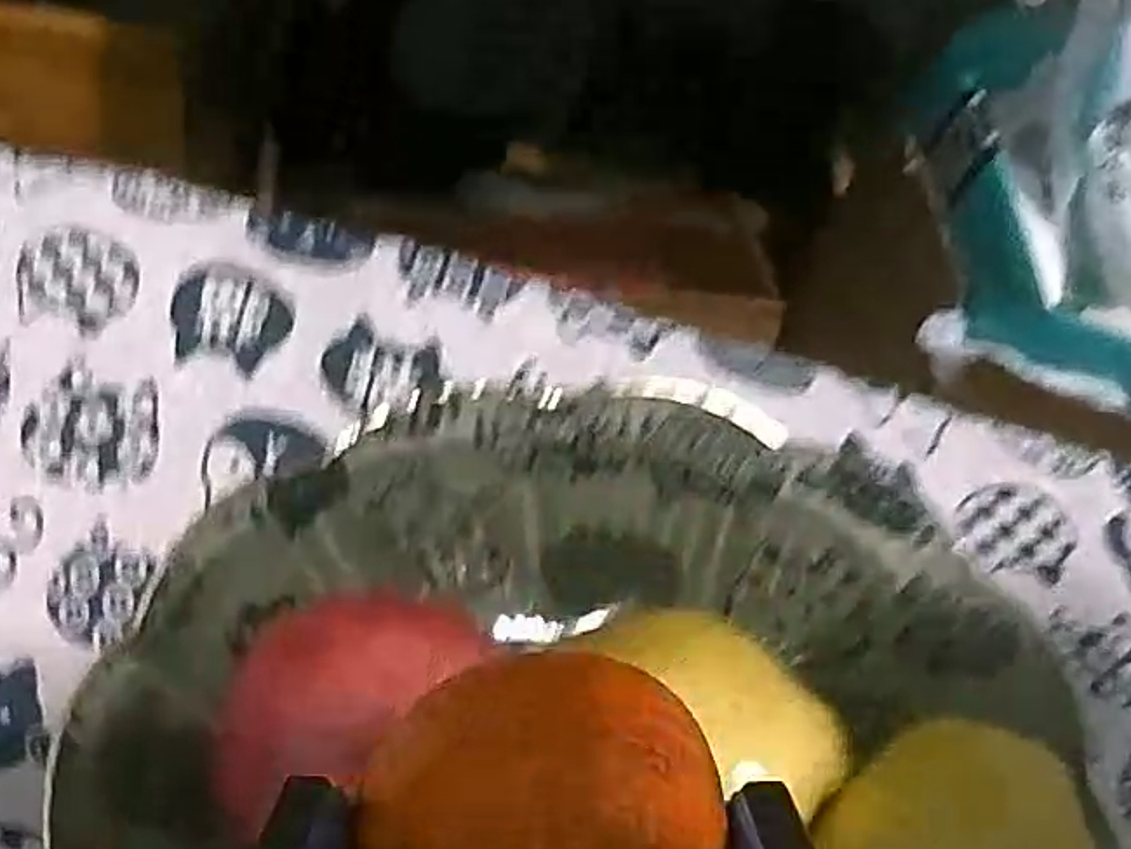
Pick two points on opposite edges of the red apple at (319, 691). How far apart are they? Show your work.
Real size: about 5.8 cm
Edge pixels: (212, 790), (421, 598)
Size in the image = sqrt((421 - 212)^2 + (790 - 598)^2) = 284 px
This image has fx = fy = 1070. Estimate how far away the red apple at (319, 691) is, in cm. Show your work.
Depth = focal length * real size / size in the image = 1070 * 5.8 / 284 = 21.9 cm
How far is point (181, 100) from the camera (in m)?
0.652
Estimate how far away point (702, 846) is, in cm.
10.9
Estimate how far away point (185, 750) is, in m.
0.243
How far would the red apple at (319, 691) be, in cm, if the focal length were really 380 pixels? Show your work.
Depth = focal length * real size / size in the image = 380 * 5.8 / 284 = 7.8 cm
